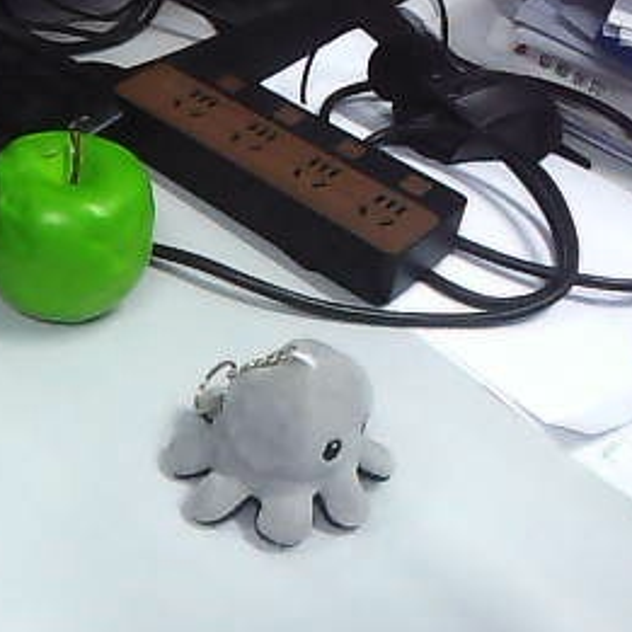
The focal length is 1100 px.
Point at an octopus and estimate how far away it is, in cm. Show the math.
Location: (279, 439)
Edge pixels: (181, 477), (367, 421)
Size in the image = sqrt((367 - 181)^2 + (477 - 421)^2) = 194 px
Real size: about 7.8 cm
Distance = focal length * real size / size in the image = 1100 * 7.8 / 194 = 44.2 cm
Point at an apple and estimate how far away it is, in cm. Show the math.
Location: (64, 216)
Edge pixels: (62, 131), (62, 320)
Size in the image = 320 - 131 = 189 px
Real size: about 8.2 cm
Distance = focal length * real size / size in the image = 1100 * 8.2 / 189 = 47.7 cm
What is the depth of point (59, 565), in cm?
40.3
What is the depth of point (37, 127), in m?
0.54
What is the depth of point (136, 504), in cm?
43.0
